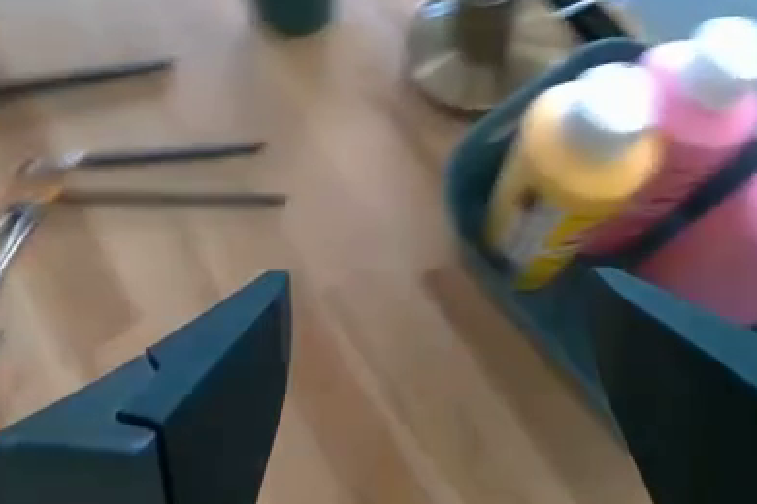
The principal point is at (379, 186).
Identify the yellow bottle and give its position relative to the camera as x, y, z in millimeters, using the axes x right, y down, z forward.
(68, -9, 224)
